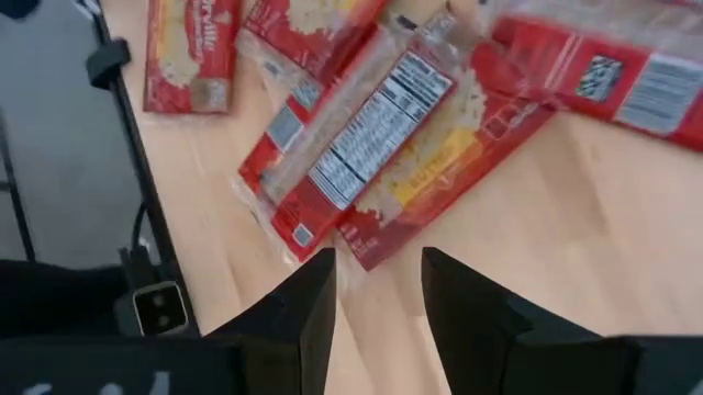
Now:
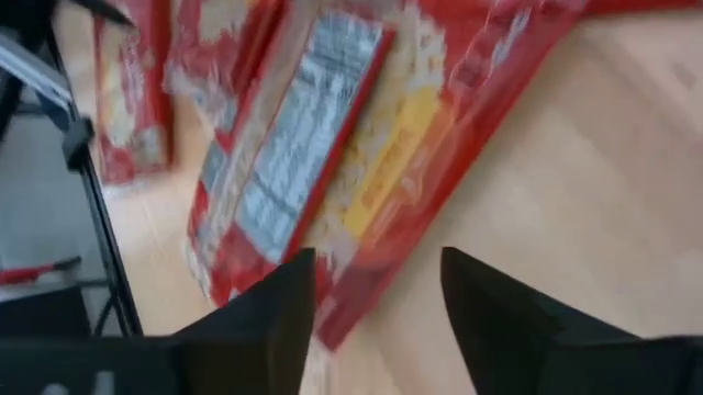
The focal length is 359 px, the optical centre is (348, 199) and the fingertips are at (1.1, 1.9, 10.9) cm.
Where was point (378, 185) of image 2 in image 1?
[424, 175]
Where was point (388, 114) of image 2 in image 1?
[439, 133]
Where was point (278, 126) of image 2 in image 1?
[359, 120]
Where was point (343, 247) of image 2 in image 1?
[390, 207]
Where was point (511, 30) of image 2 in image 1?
[524, 110]
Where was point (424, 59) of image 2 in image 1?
[471, 109]
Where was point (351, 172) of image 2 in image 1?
[404, 163]
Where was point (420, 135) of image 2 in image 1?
[459, 153]
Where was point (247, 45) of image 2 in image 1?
[339, 50]
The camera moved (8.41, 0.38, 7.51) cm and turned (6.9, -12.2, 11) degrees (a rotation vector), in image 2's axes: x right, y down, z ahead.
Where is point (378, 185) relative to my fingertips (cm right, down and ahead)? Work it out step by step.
Same point in image 1: (424, 175)
Lens distortion: small
Corrected for the turn = (424, 175) rotated by (-6.9, 12.2, -11) degrees = (506, 195)
Disparity in x = 506 − 378 = 128 px
Pixels from centre = 506 − 348 = 158 px
Depth = (focal length × move right − pixels from centre × move ahead) ÷ disparity = (359 × 8.41 − 158 × 7.51) ÷ 128 = (3019.19 − 1186.58) ÷ 128 = 1832.61 ÷ 128 = 14.3 cm
Right of the camera = (x − centre x) × depth ÷ focal length = (378 − 348) × 14.3 ÷ 359 = 1.2 cm
Down from the camera = (y − centre y) × depth ÷ focal length = (185 − 199) × 14.3 ÷ 359 = -0.6 cm
From the fingertips = (right, down, depth) − fingertips = (1.2, -0.6, 14.3) − (1.1, 1.9, 10.9) = (0.1, -2.5, 3.4) cm
Between the fingers? no
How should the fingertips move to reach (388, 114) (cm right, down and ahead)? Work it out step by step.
Same point in image 1: (439, 133)
Lens distortion: small
Corrected for the turn = (439, 133) rotated by (-6.9, 12.2, -11) degrees = (512, 149)
Disparity in x = 512 − 388 = 124 px
Pixels from centre = 512 − 348 = 164 px
Depth = (focal length × move right − pixels from centre × move ahead) ÷ disparity = (359 × 8.41 − 164 × 7.51) ÷ 124 = (3019.19 − 1231.64) ÷ 124 = 1787.55 ÷ 124 = 14.4 cm
Right of the camera = (x − centre x) × depth ÷ focal length = (388 − 348) × 14.4 ÷ 359 = 1.6 cm
Down from the camera = (y − centre y) × depth ÷ focal length = (114 − 199) × 14.4 ÷ 359 = -3.4 cm
From the fingertips = (right, down, depth) − fingertips = (1.6, -3.4, 14.4) − (1.1, 1.9, 10.9) = (0.5, -5.3, 3.5) cm
Between the fingers? no
